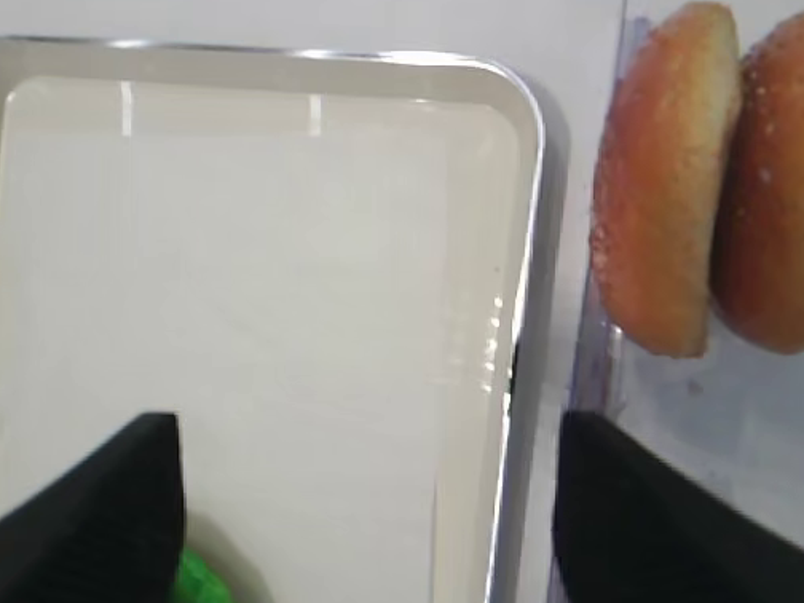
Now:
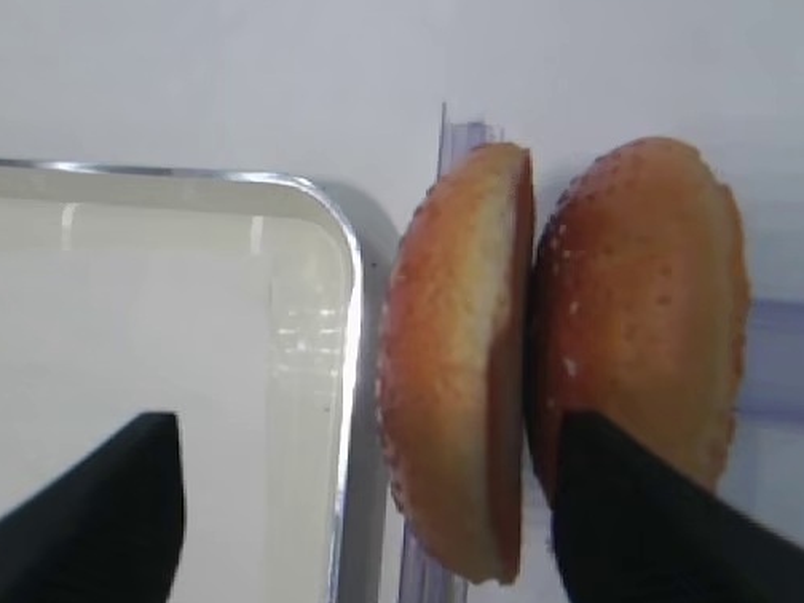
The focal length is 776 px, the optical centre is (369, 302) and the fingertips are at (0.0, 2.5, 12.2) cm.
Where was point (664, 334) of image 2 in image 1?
out of view
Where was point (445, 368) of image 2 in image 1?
[686, 151]
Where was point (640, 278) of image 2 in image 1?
out of view
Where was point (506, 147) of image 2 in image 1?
[713, 2]
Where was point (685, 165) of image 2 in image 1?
out of view
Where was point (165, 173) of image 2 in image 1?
[379, 56]
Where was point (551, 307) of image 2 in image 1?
[744, 135]
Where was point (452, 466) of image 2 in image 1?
[683, 230]
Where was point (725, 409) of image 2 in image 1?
out of view
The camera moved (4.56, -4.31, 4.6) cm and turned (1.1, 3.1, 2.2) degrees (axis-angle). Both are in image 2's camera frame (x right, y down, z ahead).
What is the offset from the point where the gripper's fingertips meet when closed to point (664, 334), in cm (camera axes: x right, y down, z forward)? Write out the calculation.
Match in image 1: out of view, so can't triangulate
Estimated depth: about 13.7 cm
Right of the camera = (x - centre x) * depth / focal length = (664 - 369) * 13.7 / 776 = 5.2 cm
Down from the camera = (y - centre y) * depth / focal length = (334 - 302) * 13.7 / 776 = 0.6 cm
From the fingertips = (right, down, depth) - fingertips = (5.2, 0.6, 13.7) - (0.0, 2.5, 12.2) = (5.2, -1.9, 1.5) cm
Between the fingers? no
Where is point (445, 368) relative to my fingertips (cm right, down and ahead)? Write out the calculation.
Match in image 1: (686, 151)
Lens distortion: small
Without the rotation = (686, 151) rotated by (-1.1, -3.1, -2.2) degrees = (631, 158)
Disparity in y = 158 - 368 = -210 px
Pixels from centre = 158 - 302 = -144 px
Depth = (focal length * move down - pixels from centre * move ahead) / disparity = (776 * (-4.31) - (-144) * 4.6) / (-210) = (-3344.56 - (-662.4)) / (-210) = -2682.16 / (-210) = 12.8 cm
Right of the camera = (x - centre x) * depth / focal length = (445 - 369) * 12.8 / 776 = 1.3 cm
Down from the camera = (y - centre y) * depth / focal length = (368 - 302) * 12.8 / 776 = 1.1 cm
From the fingertips = (right, down, depth) - fingertips = (1.3, 1.1, 12.8) - (0.0, 2.5, 12.2) = (1.3, -1.4, 0.6) cm
Between the fingers? maybe
